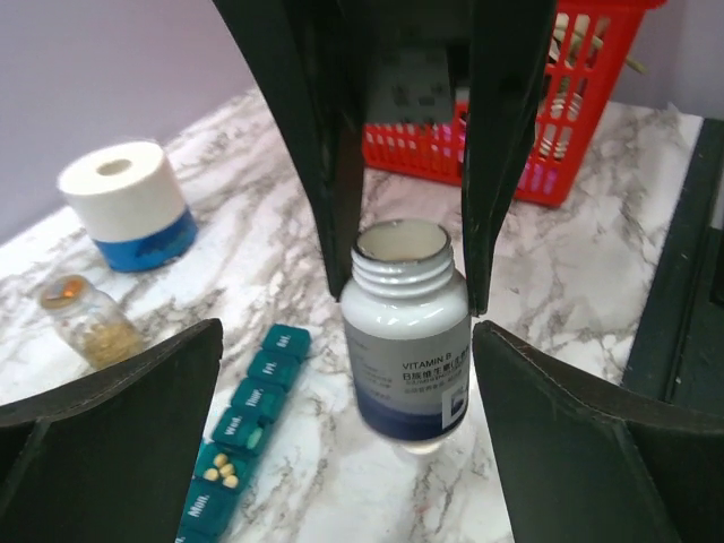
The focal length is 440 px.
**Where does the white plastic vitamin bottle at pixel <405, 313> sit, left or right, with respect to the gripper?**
right

